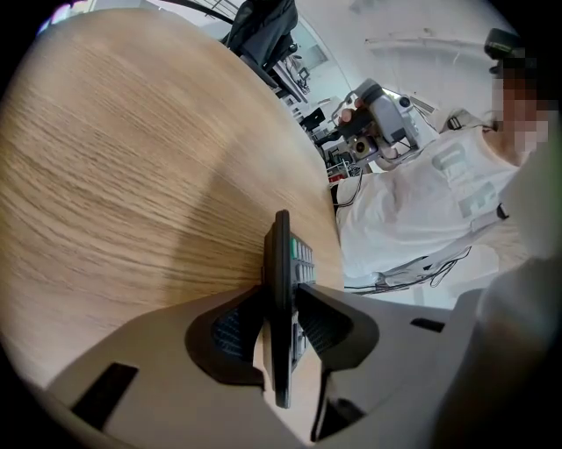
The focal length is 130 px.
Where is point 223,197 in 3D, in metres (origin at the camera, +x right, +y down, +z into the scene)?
(-0.055, -0.024, 0.122)

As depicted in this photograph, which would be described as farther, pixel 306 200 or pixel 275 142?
pixel 306 200

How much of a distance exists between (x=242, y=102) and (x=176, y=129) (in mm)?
165

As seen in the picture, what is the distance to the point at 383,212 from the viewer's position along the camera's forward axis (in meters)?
0.37

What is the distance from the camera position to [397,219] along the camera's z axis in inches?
13.25

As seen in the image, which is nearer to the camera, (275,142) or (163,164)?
(163,164)

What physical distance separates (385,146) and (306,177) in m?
0.20

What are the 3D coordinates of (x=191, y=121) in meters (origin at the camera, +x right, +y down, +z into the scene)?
(-0.093, -0.107, 0.103)

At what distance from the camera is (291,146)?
31.3 centimetres

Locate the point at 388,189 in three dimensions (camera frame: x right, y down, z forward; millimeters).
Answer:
(362, -111, 367)

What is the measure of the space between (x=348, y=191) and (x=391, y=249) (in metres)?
0.26

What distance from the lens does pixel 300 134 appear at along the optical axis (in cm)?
43.6

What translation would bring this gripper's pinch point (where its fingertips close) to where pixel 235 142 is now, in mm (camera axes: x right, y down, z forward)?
(-66, -158, 43)

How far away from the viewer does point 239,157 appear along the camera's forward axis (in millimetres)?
152

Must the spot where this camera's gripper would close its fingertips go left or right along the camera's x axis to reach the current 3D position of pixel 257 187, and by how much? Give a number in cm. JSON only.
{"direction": "left", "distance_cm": 3.8}

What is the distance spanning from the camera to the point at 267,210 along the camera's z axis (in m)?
0.17

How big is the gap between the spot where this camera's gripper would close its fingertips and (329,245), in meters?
0.26

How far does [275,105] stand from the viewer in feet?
1.03

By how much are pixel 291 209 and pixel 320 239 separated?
12.4 cm

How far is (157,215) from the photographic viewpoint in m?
0.07

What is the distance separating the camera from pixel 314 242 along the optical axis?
268 mm

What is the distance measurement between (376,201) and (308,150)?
0.30 m

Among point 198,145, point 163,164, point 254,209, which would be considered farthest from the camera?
point 254,209

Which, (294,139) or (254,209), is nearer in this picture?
(254,209)

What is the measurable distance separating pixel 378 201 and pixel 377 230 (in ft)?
0.32

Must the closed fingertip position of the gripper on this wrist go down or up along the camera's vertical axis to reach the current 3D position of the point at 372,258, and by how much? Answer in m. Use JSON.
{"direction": "down", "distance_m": 0.067}

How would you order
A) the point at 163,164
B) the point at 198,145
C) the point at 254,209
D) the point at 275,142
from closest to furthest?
1. the point at 163,164
2. the point at 198,145
3. the point at 254,209
4. the point at 275,142
